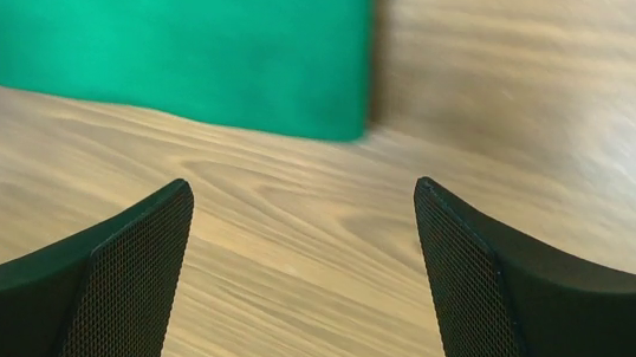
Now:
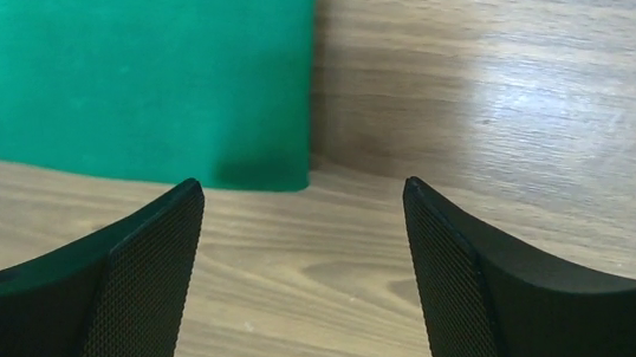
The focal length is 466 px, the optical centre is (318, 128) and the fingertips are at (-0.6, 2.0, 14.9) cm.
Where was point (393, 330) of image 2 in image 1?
[418, 292]
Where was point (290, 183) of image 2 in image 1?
[344, 136]
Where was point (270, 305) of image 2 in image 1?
[312, 252]
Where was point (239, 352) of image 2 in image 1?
[282, 295]
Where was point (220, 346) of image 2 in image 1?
[267, 286]
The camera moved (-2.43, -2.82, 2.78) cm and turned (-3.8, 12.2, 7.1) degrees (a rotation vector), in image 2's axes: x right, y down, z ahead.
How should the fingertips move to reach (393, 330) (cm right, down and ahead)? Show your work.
In image 1: (418, 292)
Lens distortion: small
Corrected for the turn = (418, 292) rotated by (3.8, -12.2, -7.1) degrees = (333, 247)
Disparity in y = 247 - 330 = -83 px
Pixels from centre = 247 - 128 = 119 px
Depth = (focal length * move down - pixels from centre * move ahead) / disparity = (466 * (-2.82) - 119 * 2.78) / (-83) = (-1314.12 - 330.82) / (-83) = -1644.94 / (-83) = 19.8 cm
Right of the camera = (x - centre x) * depth / focal length = (393 - 318) * 19.8 / 466 = 3.2 cm
Down from the camera = (y - centre y) * depth / focal length = (330 - 128) * 19.8 / 466 = 8.6 cm
From the fingertips = (right, down, depth) - fingertips = (3.2, 8.6, 19.8) - (-0.6, 2.0, 14.9) = (3.8, 6.6, 4.9) cm
Would closing now pinch that exact spot? no
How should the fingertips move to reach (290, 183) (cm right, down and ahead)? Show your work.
In image 1: (344, 136)
Lens distortion: small
Corrected for the turn = (344, 136) rotated by (3.8, -12.2, -7.1) degrees = (243, 108)
Disparity in y = 108 - 183 = -75 px
Pixels from centre = 108 - 128 = -20 px
Depth = (focal length * move down - pixels from centre * move ahead) / disparity = (466 * (-2.82) - (-20) * 2.78) / (-75) = (-1314.12 - (-55.6)) / (-75) = -1258.52 / (-75) = 16.8 cm
Right of the camera = (x - centre x) * depth / focal length = (290 - 318) * 16.8 / 466 = -1.0 cm
Down from the camera = (y - centre y) * depth / focal length = (183 - 128) * 16.8 / 466 = 2.0 cm
From the fingertips = (right, down, depth) - fingertips = (-1.0, 2.0, 16.8) - (-0.6, 2.0, 14.9) = (-0.4, 0.0, 1.9) cm
Would closing now pinch that exact spot? maybe
